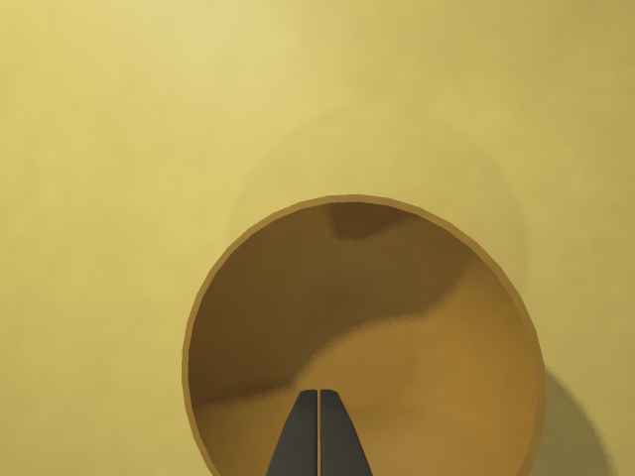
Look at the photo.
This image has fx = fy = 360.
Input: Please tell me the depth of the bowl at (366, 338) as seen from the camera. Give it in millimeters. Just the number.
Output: 172
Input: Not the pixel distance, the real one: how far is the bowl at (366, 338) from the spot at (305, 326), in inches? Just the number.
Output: 1.2
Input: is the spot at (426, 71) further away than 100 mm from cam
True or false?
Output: true
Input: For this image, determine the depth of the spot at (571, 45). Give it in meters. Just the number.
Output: 0.168
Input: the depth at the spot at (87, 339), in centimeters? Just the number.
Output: 20.7
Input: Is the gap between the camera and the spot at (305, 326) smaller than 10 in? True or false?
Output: true
